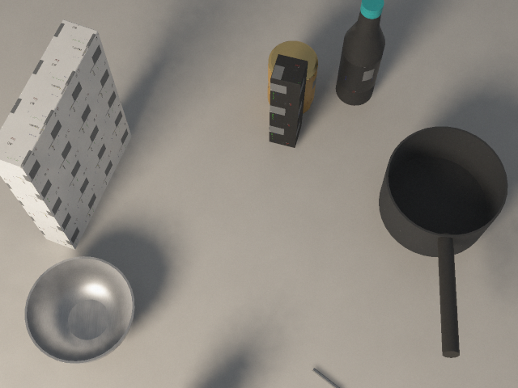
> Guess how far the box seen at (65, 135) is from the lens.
101.0 cm from the camera.
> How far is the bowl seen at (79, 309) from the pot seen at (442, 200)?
Somewhere around 55.8 cm.
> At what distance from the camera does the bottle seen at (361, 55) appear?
Its depth is about 115.4 cm.
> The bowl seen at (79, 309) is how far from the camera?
The depth is 115.2 cm.
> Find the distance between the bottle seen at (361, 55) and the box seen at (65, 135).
Roughly 43.3 cm in a straight line.
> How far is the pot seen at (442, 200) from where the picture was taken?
I'd say 121.7 cm.
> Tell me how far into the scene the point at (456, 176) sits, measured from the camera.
Looks like 123.2 cm.
